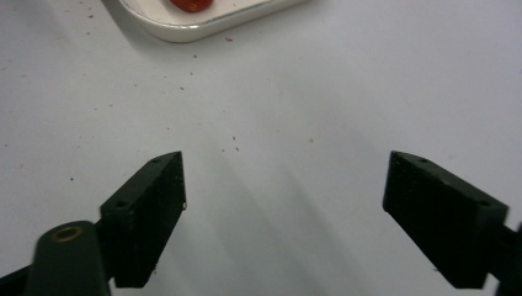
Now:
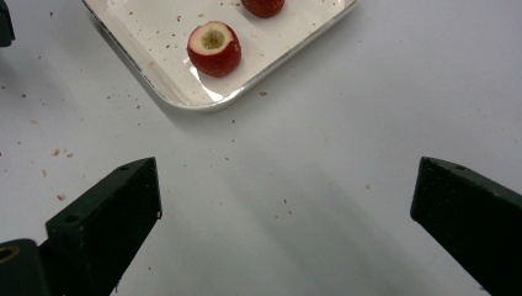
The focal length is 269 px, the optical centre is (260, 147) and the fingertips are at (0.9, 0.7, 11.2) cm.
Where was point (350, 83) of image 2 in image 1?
[309, 52]
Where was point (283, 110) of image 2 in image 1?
[246, 59]
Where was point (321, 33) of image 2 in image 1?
[291, 4]
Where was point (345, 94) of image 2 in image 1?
[304, 60]
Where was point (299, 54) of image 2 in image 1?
[269, 16]
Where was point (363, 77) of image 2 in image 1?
[321, 50]
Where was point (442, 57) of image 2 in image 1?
[385, 53]
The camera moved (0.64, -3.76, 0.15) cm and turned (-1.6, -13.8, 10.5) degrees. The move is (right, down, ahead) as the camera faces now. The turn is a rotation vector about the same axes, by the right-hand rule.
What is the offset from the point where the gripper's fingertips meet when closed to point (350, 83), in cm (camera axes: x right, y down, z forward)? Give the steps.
In image 1: (309, 52)
Lens distortion: small
Corrected for the turn = (309, 52) rotated by (1.6, 13.8, -10.5) degrees = (360, 22)
Shift in y = 22 - 83 = -61 px
Pixels from centre = 22 - 147 = -125 px
Depth = (focal length * move down - pixels from centre * move ahead) / shift = (269 * (-3.76) - (-125) * 0.15) / (-61) = (-1011.44 - (-18.75)) / (-61) = -992.69 / (-61) = 16.3 cm
Right of the camera = (x - centre x) * depth / focal length = (350 - 260) * 16.3 / 269 = 5.5 cm
Down from the camera = (y - centre y) * depth / focal length = (83 - 147) * 16.3 / 269 = -3.9 cm
From the fingertips = (right, down, depth) - fingertips = (5.5, -3.9, 16.3) - (0.9, 0.7, 11.2) = (4.6, -4.6, 5.1) cm
Would closing now pinch that exact spot? no
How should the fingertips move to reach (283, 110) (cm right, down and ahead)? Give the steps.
In image 1: (246, 59)
Lens distortion: small
Corrected for the turn = (246, 59) rotated by (1.6, 13.8, -10.5) degrees = (294, 48)
Shift in y = 48 - 110 = -62 px
Pixels from centre = 48 - 147 = -99 px
Depth = (focal length * move down - pixels from centre * move ahead) / shift = (269 * (-3.76) - (-99) * 0.15) / (-62) = (-1011.44 - (-14.85)) / (-62) = -996.59 / (-62) = 16.1 cm
Right of the camera = (x - centre x) * depth / focal length = (283 - 260) * 16.1 / 269 = 1.4 cm
Down from the camera = (y - centre y) * depth / focal length = (110 - 147) * 16.1 / 269 = -2.2 cm
From the fingertips = (right, down, depth) - fingertips = (1.4, -2.2, 16.1) - (0.9, 0.7, 11.2) = (0.5, -2.9, 4.9) cm
Would closing now pinch that exact spot? no
